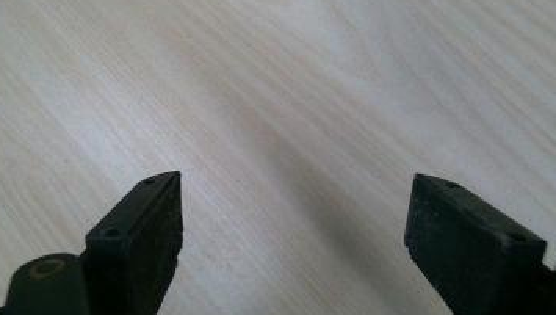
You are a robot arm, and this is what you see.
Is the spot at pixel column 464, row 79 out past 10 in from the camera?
no

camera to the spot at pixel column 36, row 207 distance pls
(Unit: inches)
roughly 6.9 in

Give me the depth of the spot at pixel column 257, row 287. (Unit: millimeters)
roughly 162 mm

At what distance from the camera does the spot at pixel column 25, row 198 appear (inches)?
roughly 7.0 in

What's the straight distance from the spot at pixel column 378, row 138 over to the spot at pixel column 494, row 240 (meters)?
roughly 0.094 m

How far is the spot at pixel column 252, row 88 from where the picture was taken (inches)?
roughly 6.6 in

